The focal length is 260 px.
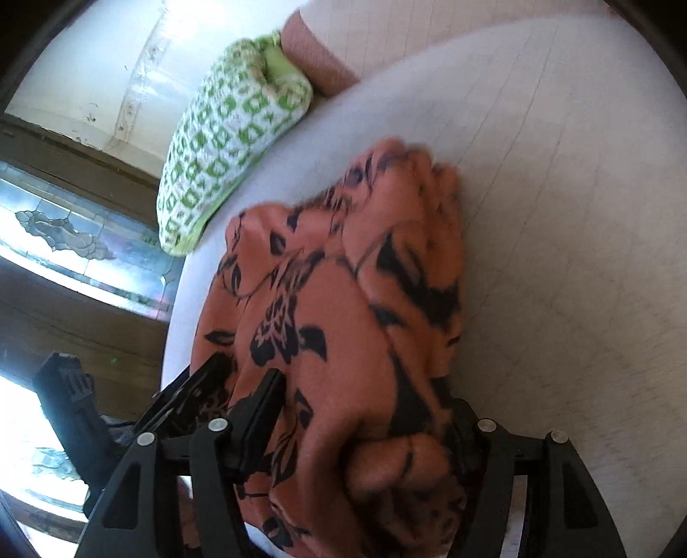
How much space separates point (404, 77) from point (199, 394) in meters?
0.423

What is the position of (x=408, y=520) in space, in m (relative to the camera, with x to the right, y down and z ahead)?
(0.018, 0.065, 0.056)

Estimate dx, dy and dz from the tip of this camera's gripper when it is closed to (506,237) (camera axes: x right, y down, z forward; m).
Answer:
(0.090, -0.073, 0.001)

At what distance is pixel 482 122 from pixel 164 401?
0.346 meters

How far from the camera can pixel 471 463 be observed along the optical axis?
0.199ft

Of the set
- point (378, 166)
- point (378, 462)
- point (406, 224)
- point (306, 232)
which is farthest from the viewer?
point (306, 232)

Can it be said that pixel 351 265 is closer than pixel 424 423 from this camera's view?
No

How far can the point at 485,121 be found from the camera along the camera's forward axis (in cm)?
15.8

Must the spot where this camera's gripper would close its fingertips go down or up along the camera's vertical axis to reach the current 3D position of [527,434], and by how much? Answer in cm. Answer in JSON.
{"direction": "down", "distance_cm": 2.7}

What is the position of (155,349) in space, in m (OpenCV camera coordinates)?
(-0.733, 0.183, 0.793)

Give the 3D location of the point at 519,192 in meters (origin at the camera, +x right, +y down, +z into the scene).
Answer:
(0.107, -0.068, 0.130)

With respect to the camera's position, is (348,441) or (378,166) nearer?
(348,441)

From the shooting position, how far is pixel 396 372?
0.239 ft

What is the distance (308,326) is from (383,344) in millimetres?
31

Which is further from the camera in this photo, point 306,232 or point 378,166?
point 306,232

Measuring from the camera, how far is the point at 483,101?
16.4cm

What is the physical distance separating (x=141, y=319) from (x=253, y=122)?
83.4 centimetres

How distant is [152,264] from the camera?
0.840m

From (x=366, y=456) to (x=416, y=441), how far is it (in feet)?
0.047

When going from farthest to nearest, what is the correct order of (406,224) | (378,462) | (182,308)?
(182,308), (406,224), (378,462)

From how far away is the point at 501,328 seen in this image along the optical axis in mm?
119

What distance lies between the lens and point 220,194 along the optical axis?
456 millimetres

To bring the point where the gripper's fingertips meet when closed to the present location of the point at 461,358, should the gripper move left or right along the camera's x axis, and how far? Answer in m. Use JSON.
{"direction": "right", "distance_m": 0.059}

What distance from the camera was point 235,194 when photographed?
493mm

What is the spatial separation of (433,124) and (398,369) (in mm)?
229

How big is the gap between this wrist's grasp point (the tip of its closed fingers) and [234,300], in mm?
122

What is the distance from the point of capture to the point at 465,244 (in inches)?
5.77
